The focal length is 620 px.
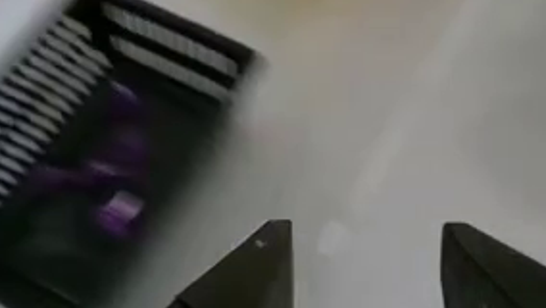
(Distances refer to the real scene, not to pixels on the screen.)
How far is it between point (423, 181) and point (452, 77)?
6.9 cm

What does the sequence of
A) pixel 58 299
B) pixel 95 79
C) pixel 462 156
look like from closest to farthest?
1. pixel 58 299
2. pixel 462 156
3. pixel 95 79

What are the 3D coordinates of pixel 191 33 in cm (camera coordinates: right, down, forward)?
(-4.1, -6.1, 31.7)

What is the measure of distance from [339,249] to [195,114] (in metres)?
0.11

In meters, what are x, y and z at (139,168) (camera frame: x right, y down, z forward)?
(-0.070, 0.008, 0.337)

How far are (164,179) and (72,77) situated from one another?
3.02 inches

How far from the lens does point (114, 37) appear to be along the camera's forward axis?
1.158 ft

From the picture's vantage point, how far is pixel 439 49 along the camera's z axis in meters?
0.36

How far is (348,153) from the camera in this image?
1.110 feet

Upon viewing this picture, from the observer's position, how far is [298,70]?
364mm

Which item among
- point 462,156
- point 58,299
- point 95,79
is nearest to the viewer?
point 58,299

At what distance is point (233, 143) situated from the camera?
0.35 metres

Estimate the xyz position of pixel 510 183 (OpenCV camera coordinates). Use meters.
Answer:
(0.126, 0.016, 0.324)

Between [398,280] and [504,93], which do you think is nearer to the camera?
[398,280]

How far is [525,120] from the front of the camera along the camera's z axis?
33.9 cm

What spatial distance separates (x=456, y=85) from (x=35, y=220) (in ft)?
0.79

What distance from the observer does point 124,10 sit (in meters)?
0.33

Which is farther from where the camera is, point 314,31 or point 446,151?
point 314,31

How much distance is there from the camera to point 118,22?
1.118ft

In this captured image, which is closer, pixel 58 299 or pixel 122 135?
pixel 58 299

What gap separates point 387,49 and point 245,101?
9.0cm

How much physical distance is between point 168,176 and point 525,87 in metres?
0.21

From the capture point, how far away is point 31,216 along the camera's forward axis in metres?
0.33
